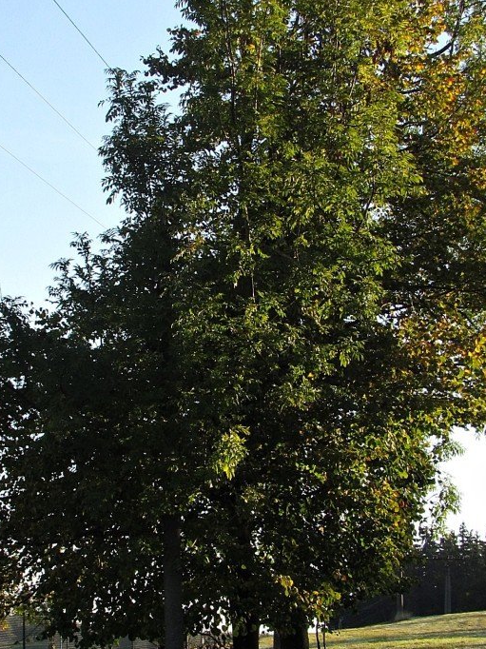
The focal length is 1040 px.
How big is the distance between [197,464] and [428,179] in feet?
27.2

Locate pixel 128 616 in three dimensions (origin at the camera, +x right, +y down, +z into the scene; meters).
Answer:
(-2.00, 5.10, 18.17)

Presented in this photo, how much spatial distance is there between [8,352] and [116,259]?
2.46 metres

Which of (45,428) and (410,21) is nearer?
(45,428)

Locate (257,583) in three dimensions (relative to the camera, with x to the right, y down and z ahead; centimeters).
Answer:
(23, 434, 1750)

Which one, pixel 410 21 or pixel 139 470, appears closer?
pixel 139 470

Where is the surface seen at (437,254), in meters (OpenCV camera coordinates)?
(3.82, -1.38, 20.75)

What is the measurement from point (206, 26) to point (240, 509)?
8.11 metres

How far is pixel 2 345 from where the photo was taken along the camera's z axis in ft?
58.5

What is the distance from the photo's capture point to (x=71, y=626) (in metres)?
18.4

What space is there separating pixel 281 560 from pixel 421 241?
6.98m

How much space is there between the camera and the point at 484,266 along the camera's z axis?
2037 centimetres

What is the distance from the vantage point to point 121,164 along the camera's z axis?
60.9 feet

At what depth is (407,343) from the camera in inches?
772

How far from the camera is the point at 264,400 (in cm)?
1741

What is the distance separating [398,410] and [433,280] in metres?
3.63

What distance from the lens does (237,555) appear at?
1742 cm

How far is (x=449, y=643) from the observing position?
41.4 metres

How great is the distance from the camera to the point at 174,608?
17.8 meters

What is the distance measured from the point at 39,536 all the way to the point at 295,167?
763 cm
